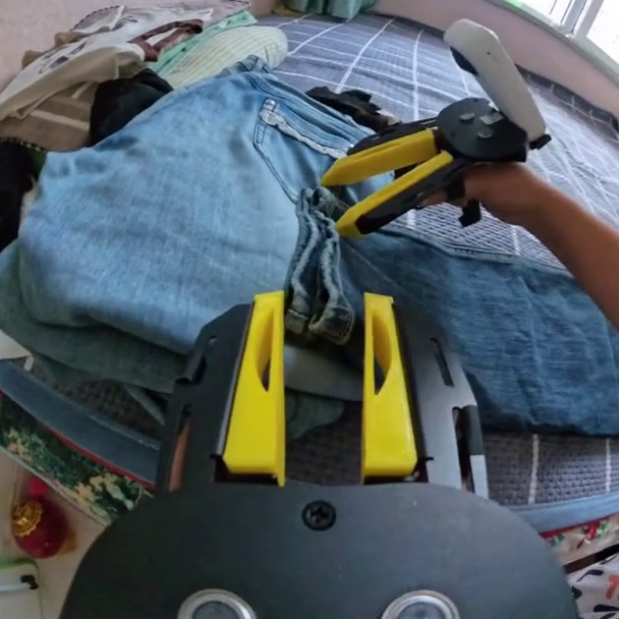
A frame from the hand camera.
(1) What distance separates the blue denim jeans at pixel <168, 225> from the camera?
(a) 67.7cm
(b) 33.5cm
(c) 16.6cm
(d) 136.7cm
Solution: (c) 16.6cm
(2) Depth of the grey checked sheet at pixel <442, 72> from the viewer?
(a) 76.2cm
(b) 107.6cm
(c) 53.9cm
(d) 38.1cm
Solution: (a) 76.2cm
(3) From the camera, how far is the spot at <301, 199>?
(a) 28.1cm
(b) 16.3cm
Solution: (a) 28.1cm
(4) camera to the darker leg portion at pixel <533, 326> distance pls
(a) 15.9cm
(b) 46.6cm
(c) 22.7cm
(d) 32.5cm
Solution: (d) 32.5cm
